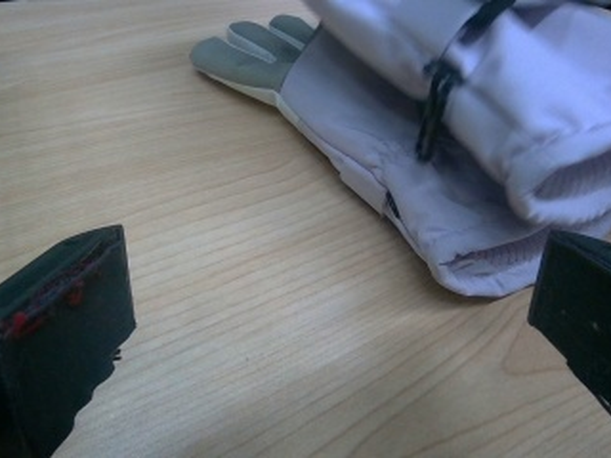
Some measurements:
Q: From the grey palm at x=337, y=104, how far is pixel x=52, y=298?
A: 16.0 cm
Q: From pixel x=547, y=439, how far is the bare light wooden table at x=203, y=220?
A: 14.1 cm
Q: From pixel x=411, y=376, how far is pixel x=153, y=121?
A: 19.0 cm
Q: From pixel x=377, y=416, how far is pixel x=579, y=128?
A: 11.0 cm
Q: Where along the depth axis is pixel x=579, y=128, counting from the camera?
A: 13.4 cm
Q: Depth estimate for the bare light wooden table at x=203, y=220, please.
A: 17.6 cm
